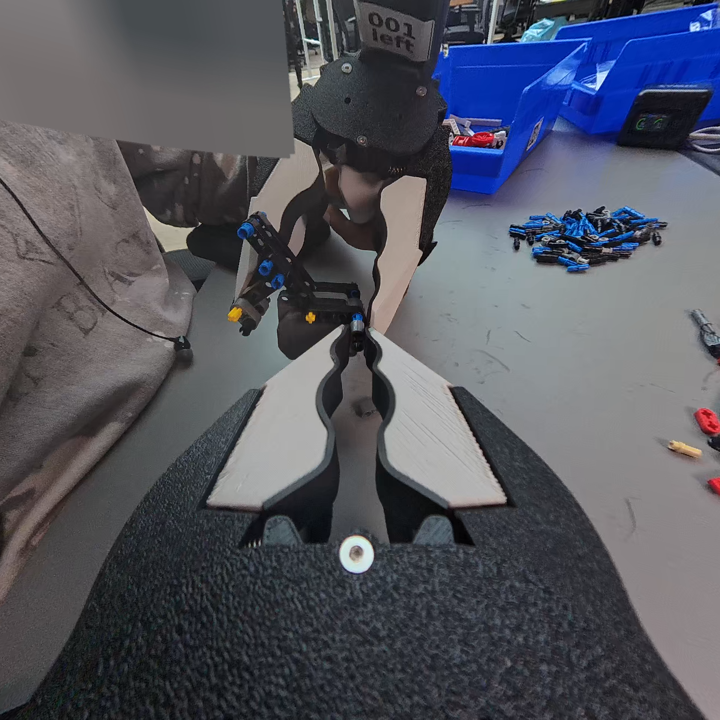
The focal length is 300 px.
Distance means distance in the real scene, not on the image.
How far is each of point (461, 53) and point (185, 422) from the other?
2.266ft

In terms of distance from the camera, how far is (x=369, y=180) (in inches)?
7.35

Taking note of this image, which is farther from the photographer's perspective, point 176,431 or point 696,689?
point 176,431

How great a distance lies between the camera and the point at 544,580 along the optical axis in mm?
52

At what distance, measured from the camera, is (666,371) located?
19.8 centimetres

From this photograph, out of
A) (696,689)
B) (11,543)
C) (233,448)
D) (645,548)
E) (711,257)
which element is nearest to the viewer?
(233,448)

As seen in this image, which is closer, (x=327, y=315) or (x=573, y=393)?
(x=327, y=315)

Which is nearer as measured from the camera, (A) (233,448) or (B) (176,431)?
(A) (233,448)

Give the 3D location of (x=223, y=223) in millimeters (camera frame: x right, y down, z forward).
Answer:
(-164, -165, 364)

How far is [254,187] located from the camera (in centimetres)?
16.7

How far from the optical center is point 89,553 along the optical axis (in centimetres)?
16.7

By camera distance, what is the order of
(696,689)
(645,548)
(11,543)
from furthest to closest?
(11,543), (645,548), (696,689)

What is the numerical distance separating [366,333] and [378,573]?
93mm

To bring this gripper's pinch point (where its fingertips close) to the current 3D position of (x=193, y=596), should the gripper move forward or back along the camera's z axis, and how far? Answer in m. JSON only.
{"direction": "back", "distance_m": 0.106}

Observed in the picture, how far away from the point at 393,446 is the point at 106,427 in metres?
0.223

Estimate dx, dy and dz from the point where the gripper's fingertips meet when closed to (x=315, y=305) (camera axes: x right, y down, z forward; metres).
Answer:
(-0.023, -0.014, 0.006)

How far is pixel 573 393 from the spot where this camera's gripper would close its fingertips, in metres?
0.150

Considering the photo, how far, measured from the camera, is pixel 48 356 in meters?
0.192

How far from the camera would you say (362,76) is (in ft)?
0.551

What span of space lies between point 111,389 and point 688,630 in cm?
33.1

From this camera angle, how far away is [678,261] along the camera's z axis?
0.867 ft

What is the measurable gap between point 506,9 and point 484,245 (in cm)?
586.6

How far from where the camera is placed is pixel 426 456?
0.074 m

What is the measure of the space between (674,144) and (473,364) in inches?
18.56

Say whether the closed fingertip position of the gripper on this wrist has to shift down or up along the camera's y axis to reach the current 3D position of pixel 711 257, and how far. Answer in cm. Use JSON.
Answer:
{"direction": "up", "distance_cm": 7.5}

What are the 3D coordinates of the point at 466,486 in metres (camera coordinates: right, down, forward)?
(0.024, 0.028, 0.067)

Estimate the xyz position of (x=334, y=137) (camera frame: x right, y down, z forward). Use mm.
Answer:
(-14, -124, 168)
